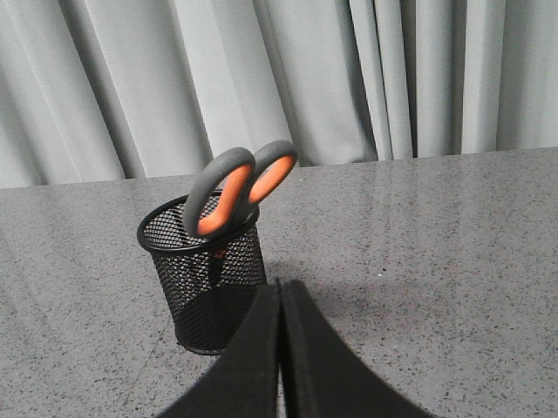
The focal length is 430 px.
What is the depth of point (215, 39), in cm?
57.5
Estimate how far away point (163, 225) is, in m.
0.336
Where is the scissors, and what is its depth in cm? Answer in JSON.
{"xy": [245, 189], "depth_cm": 24.8}
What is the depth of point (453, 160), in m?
0.562
